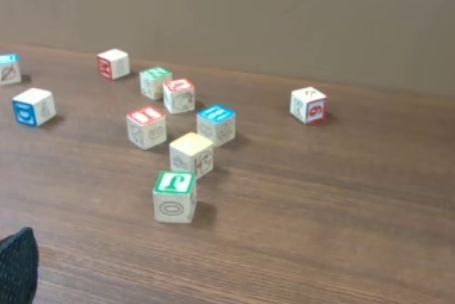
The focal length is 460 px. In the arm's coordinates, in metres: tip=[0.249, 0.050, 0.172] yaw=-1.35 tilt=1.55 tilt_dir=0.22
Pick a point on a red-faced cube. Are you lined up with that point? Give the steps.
Red-faced cube: pixel (307, 98)
Spot straight below the gripper: below the image
Offset right in the image: about 0.059 m
Offset up in the image: about 0.394 m
Image right, in the arm's axes = (cos(yaw), sin(yaw)) = (cos(-1.35), sin(-1.35)) = (0.219, -0.976)
Image up, in the arm's axes = (-sin(yaw), cos(yaw)) = (0.976, 0.219)
Move = offset right * image right + offset up * image up = 0.059 * (0.219, -0.976) + 0.394 * (0.976, 0.219) = (0.397, 0.029) m
New position = tip + move = (0.249, 0.050) + (0.397, 0.029) = (0.646, 0.079) m
Distance to move = sqrt(0.397^2 + 0.029^2) = 0.398 m
Lined up (within 0.02 m)? 0.398 >= 0.02, so no
